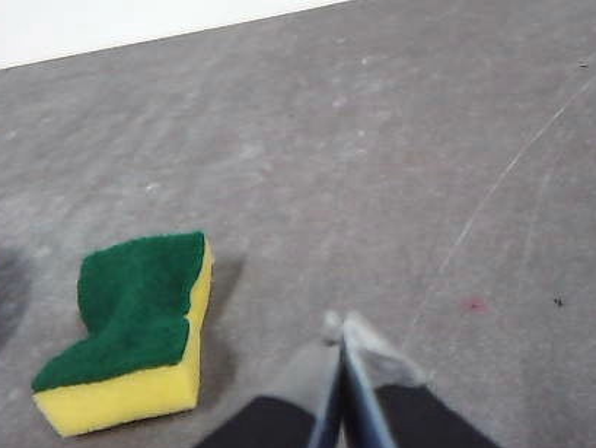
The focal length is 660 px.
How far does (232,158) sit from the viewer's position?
1.629ft

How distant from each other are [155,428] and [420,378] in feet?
0.389

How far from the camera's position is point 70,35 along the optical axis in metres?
0.841

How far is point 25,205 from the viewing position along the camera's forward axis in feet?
1.705

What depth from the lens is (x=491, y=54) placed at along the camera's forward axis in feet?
1.742

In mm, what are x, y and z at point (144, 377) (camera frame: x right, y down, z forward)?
(-63, 63, 280)

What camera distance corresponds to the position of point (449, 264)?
332mm

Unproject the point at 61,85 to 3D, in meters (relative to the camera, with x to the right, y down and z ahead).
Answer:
(-0.263, -0.155, 0.755)

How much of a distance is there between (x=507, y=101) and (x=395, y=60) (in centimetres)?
14.3

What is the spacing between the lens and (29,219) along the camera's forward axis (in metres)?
0.498

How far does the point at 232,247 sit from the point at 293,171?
0.084 meters

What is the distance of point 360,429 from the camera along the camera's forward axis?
4.08 inches

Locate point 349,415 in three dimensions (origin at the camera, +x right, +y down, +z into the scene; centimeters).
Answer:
(0.9, 3.3, 11.3)

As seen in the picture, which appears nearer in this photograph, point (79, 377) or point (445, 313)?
point (79, 377)

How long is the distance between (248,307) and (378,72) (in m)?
0.292

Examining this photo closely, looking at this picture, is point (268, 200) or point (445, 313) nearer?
point (445, 313)

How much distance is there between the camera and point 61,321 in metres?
0.382

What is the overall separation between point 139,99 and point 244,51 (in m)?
0.125

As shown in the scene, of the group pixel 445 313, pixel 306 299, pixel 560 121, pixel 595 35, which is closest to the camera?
pixel 445 313

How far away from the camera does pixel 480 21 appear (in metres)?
0.597

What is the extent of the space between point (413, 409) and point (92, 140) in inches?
21.61

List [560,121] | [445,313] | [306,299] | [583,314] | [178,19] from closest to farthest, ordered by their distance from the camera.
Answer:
[583,314] → [445,313] → [306,299] → [560,121] → [178,19]
